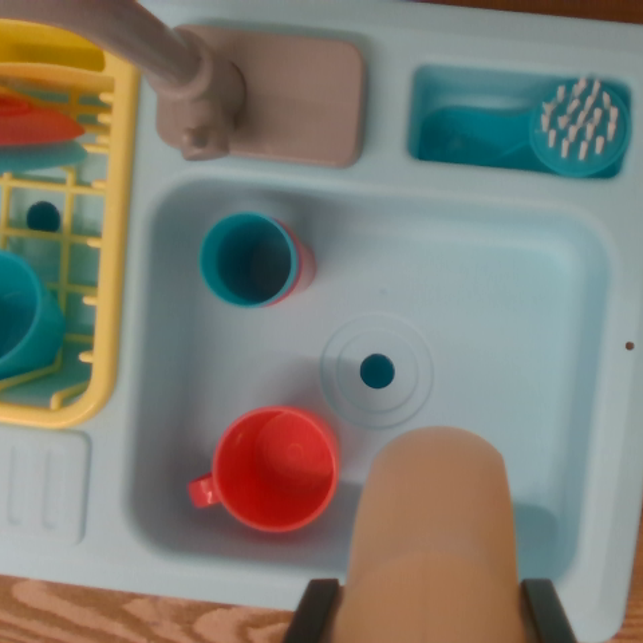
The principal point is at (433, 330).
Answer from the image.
Along the camera axes (x right, y forward, z up), how far is the teal cup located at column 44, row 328 from the camera in each direction? Give signed values in inches.
(-7.1, 15.1, 0.0)
where is the round drain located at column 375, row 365 relative to the camera? answer as x, y, z in inches, using x right, y forward, z up.
(-1.1, 16.4, -0.7)
